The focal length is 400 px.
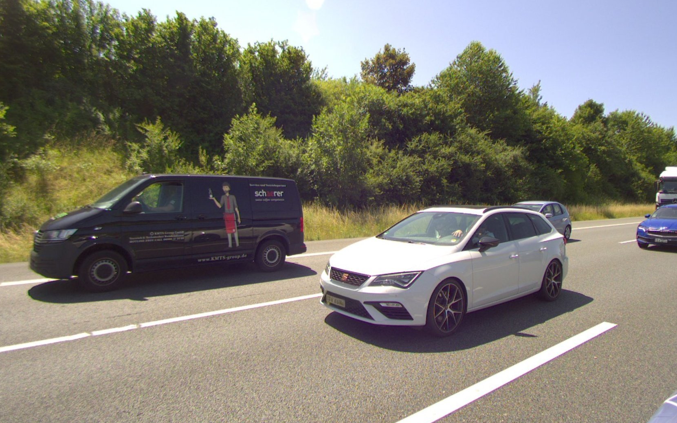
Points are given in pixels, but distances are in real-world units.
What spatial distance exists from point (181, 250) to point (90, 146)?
14.6 m

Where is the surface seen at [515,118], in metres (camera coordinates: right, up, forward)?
(15.15, 7.64, 33.78)

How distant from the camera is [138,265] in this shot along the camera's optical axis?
697 centimetres

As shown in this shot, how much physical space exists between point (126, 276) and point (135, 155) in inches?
531

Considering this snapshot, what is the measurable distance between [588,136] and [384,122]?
34930mm

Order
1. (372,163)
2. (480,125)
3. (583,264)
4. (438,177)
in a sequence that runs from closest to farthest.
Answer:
1. (583,264)
2. (372,163)
3. (438,177)
4. (480,125)

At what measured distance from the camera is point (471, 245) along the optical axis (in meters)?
4.90

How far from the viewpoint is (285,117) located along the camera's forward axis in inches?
991

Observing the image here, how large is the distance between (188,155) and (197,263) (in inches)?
587

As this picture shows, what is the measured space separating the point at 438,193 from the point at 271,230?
17.5 metres

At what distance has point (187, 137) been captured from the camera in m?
21.9

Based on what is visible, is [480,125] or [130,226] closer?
[130,226]

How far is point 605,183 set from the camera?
46043mm

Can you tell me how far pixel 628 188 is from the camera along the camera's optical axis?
164 feet

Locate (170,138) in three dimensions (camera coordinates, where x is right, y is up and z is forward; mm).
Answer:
(-7303, 3067, 17857)

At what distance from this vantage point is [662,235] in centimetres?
1238

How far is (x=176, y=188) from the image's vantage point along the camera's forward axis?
763cm

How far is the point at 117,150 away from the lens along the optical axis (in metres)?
19.0

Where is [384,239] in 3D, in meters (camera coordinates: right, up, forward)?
(0.63, -0.37, 5.48)

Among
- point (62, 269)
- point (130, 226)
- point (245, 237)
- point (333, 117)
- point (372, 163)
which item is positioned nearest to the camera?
point (62, 269)

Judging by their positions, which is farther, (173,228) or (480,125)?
(480,125)

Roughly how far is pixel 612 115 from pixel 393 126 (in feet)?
142
